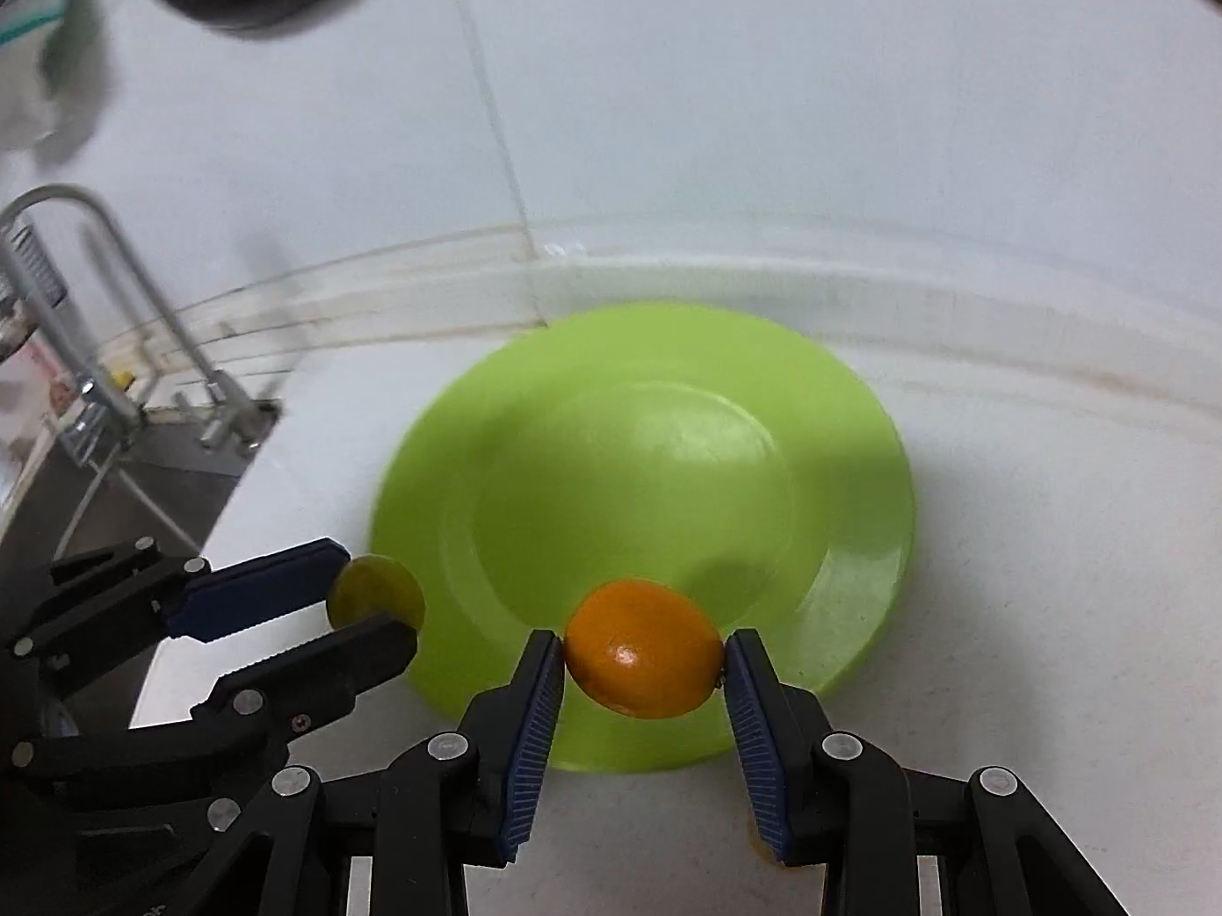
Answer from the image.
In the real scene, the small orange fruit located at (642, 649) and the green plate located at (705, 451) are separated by 12 centimeters, point to point.
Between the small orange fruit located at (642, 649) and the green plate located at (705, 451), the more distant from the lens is the green plate.
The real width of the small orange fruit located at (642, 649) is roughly 3 centimeters.
